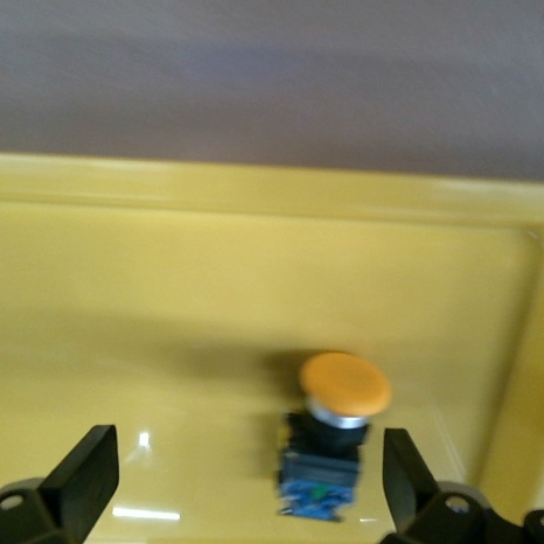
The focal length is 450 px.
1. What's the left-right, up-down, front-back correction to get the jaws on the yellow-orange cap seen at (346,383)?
3.8 centimeters right, 0.8 centimeters up, 3.6 centimeters forward
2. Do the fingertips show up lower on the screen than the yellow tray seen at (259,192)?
yes
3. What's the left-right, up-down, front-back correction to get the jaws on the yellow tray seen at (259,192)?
0.2 centimeters right, 8.9 centimeters up, 0.6 centimeters forward
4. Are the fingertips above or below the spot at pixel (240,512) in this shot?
above
